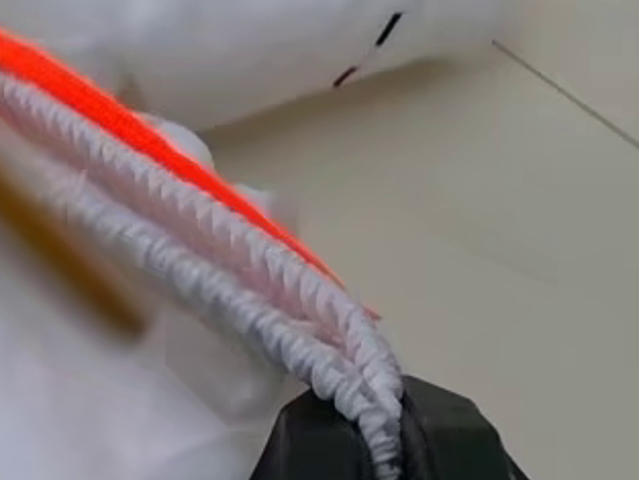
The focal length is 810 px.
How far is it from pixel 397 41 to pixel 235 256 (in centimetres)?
19.7

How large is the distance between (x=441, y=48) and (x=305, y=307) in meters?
0.21

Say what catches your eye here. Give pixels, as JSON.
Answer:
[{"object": "orange cord", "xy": [111, 121]}]

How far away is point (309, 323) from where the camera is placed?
87 mm

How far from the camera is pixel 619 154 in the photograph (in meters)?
0.26

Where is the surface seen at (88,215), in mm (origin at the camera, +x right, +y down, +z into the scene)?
(-29, -3, 102)

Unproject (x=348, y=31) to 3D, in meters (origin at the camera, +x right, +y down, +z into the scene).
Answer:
(0.009, -0.065, 0.262)

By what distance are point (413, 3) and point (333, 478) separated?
22.4cm

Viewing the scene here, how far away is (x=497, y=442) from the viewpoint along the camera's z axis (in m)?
0.07

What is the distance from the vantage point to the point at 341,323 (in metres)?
0.09

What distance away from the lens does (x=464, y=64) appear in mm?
284

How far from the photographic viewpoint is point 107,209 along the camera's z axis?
10.1 cm

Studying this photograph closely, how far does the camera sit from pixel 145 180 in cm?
9.7

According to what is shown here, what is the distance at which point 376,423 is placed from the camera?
0.251 feet

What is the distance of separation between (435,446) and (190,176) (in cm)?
4.6
